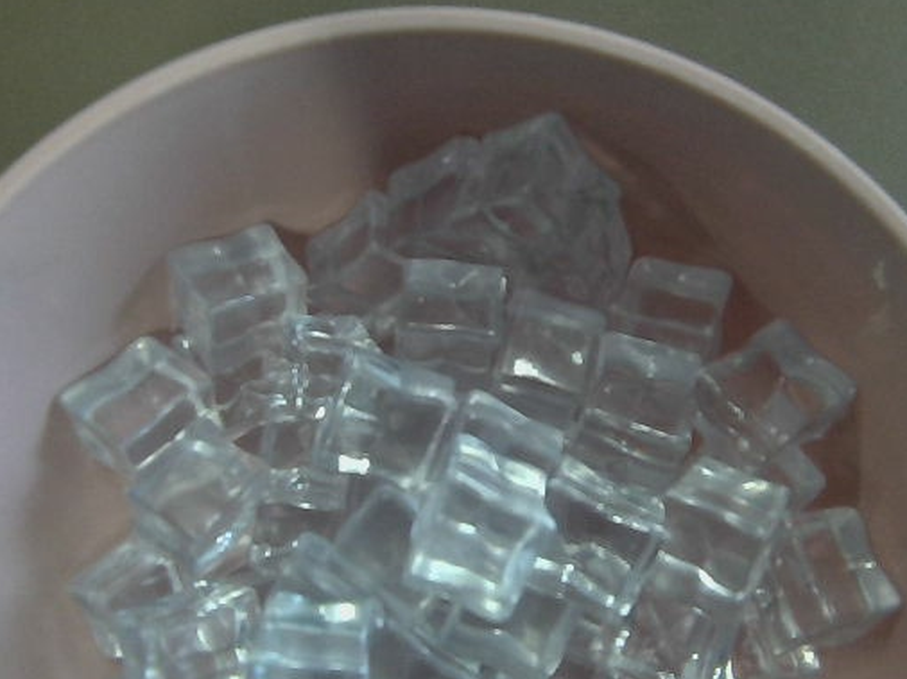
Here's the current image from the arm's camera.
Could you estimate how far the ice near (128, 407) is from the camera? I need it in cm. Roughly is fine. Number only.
18
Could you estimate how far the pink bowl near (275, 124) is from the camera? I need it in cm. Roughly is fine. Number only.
15
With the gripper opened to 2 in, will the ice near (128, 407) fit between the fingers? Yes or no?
Yes
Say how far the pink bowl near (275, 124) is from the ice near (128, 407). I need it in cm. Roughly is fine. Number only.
7
